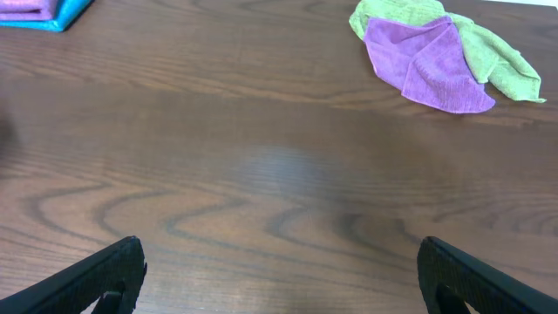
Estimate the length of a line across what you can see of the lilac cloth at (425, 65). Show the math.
Physical size: about 13.1 cm
Endpoints: (390, 84), (461, 47)
Size in pixels = sqrt((461 - 390)^2 + (84 - 47)^2) = 80 px
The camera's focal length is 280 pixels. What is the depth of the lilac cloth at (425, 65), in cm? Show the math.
Depth = focal length * physical size / size in pixels = 280 * 13.1 / 80 = 45.9 cm
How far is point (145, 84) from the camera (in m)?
0.485
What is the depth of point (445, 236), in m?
0.378
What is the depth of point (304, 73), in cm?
50.8
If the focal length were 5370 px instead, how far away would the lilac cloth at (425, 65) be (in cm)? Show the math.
Depth = focal length * physical size / size in pixels = 5370 * 13.1 / 80 = 879.3 cm
